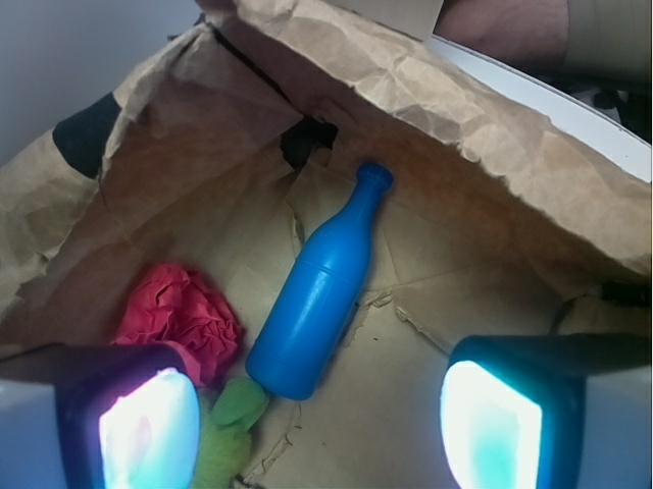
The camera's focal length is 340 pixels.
**Which sits closer to the camera, the surface at 495,145 or the surface at 298,188, in this frame?**
the surface at 495,145

**Which sits closer to the camera, the surface at 213,195 or the surface at 94,243, in this frame?**
the surface at 94,243

**Which sits closer to the camera, the surface at 322,282 or the surface at 260,275, in this frame?**
the surface at 322,282

**What's the camera depth reading for the surface at 396,471?**
149mm

